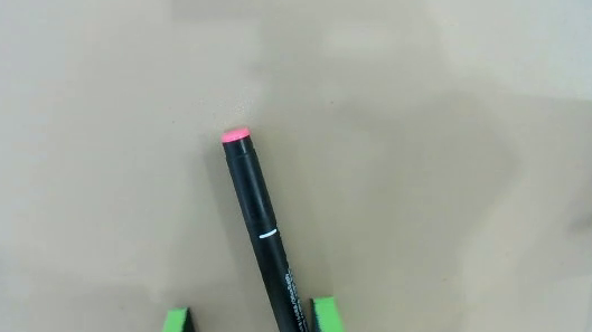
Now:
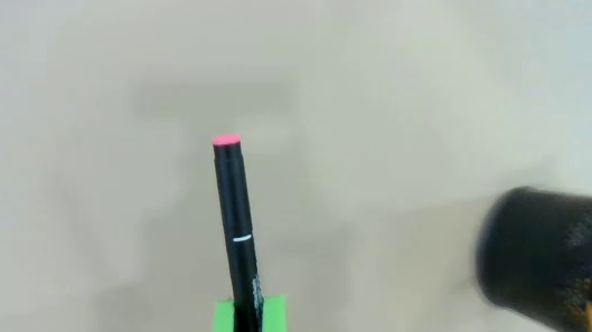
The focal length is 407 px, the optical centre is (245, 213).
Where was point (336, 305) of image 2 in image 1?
[409, 227]
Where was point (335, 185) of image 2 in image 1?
[429, 37]
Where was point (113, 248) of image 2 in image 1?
[80, 111]
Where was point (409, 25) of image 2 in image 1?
out of view
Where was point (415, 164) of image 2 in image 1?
[547, 35]
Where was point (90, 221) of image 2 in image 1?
[50, 72]
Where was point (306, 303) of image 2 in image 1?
[364, 217]
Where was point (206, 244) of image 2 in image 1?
[216, 108]
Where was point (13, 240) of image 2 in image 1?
out of view
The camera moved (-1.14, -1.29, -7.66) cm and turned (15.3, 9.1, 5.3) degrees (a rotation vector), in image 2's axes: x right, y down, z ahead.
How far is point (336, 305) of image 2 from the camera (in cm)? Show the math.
In image 1: (409, 227)
Lens distortion: too large to triangulate
Depth by eye ≈ 21.7 cm
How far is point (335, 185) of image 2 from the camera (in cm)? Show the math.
In image 1: (429, 37)
Lens distortion: too large to triangulate
Depth by eye ≈ 20.8 cm
